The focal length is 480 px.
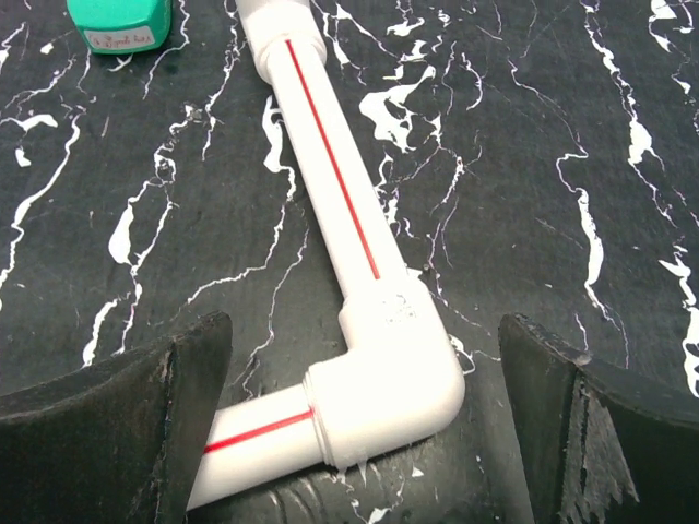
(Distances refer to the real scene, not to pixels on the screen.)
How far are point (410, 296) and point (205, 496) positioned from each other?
0.086 metres

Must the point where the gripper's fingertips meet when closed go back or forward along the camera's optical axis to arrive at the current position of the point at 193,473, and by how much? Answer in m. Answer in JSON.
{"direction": "back", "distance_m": 0.026}

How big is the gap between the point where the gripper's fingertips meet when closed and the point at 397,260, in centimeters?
2.8

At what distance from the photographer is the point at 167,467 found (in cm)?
10.8

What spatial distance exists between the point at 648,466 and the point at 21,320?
0.204 m

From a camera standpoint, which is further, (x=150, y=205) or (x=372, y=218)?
(x=150, y=205)

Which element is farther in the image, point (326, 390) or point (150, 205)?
point (150, 205)

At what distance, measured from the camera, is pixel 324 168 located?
7.20 inches

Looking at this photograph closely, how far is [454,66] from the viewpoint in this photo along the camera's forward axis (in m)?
0.244

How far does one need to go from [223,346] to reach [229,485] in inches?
1.60

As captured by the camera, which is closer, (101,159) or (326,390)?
(326,390)

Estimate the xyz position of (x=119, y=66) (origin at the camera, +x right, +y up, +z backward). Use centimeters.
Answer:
(-11.3, 9.7, -24.3)

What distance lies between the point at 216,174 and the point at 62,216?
0.064 m

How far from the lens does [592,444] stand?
0.263 feet

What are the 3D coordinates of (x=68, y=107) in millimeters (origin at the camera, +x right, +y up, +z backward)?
(-130, 72, -231)

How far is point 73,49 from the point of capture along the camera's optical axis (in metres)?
0.247

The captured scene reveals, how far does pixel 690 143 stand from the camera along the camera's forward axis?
22.2cm

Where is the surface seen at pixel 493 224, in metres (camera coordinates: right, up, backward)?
(0.063, 0.016, -0.202)

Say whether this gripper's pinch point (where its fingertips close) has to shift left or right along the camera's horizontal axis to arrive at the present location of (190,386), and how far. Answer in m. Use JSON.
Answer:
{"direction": "left", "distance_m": 0.044}

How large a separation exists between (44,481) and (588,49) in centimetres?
29.2

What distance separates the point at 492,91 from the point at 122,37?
18.1 centimetres

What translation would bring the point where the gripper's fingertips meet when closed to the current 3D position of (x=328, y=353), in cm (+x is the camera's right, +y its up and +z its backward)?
(-1.2, -1.5, -2.9)

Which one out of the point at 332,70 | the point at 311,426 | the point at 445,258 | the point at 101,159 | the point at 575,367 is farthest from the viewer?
the point at 332,70

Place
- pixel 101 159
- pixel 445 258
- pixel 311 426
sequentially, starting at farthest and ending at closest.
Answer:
pixel 101 159, pixel 445 258, pixel 311 426

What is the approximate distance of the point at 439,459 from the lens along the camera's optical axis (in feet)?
0.528

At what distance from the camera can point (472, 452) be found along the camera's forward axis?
16.2 centimetres

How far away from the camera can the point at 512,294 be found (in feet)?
0.616
